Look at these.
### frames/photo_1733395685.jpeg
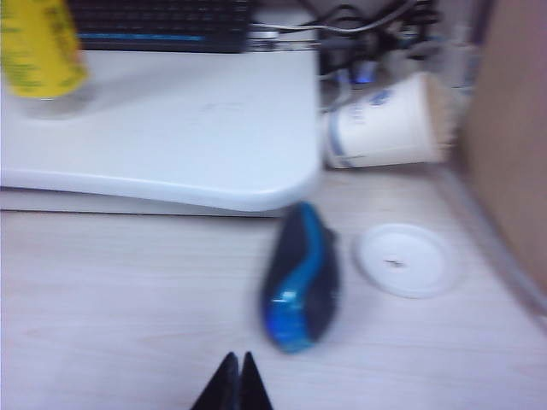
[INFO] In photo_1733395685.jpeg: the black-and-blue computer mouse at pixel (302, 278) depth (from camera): 20.9 centimeters
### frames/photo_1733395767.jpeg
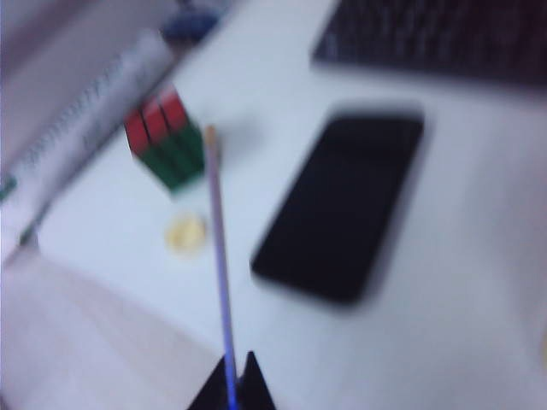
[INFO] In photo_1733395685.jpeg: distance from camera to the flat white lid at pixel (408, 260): 28.2 centimeters
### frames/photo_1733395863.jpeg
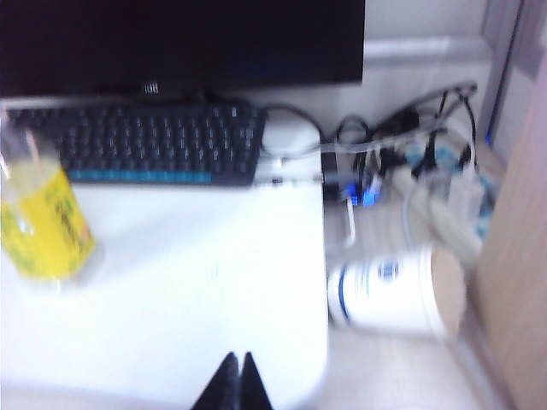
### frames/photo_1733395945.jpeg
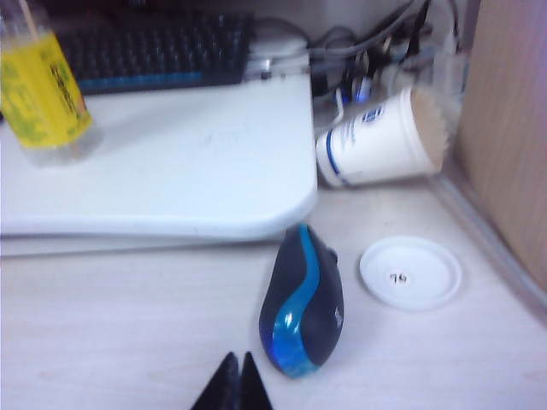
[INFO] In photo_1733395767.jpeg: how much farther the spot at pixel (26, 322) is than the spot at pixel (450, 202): 18.1 centimeters
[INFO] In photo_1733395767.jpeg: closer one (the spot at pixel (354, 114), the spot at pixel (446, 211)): the spot at pixel (446, 211)
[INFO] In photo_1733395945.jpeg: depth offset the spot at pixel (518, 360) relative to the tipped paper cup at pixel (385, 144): -8.7 centimeters
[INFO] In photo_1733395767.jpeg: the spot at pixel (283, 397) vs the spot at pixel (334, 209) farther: the spot at pixel (334, 209)
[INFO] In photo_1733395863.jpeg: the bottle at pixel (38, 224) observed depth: 29.5 centimeters
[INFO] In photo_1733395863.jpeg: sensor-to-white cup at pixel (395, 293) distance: 29.9 centimeters
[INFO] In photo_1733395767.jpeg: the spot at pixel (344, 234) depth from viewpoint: 25.5 centimeters
